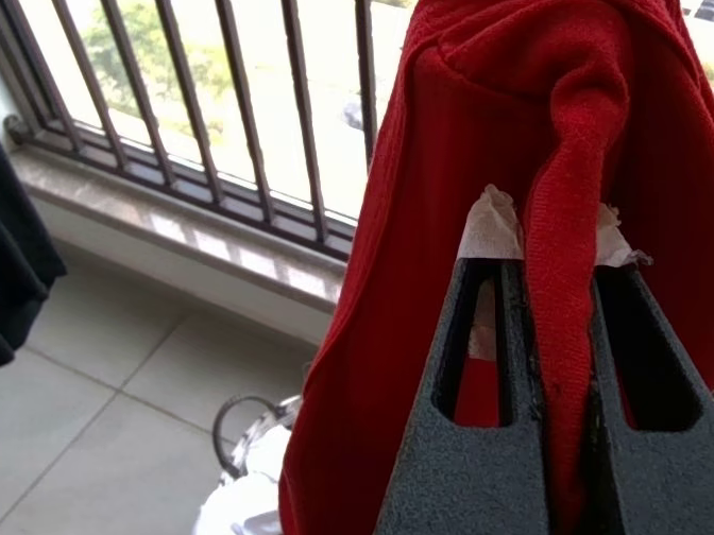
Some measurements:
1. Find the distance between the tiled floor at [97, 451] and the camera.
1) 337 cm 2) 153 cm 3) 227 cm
2
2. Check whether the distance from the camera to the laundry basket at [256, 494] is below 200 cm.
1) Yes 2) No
1
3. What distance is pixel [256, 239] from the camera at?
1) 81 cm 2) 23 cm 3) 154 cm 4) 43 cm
3
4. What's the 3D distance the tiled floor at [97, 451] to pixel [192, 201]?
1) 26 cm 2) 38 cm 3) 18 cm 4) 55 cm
4
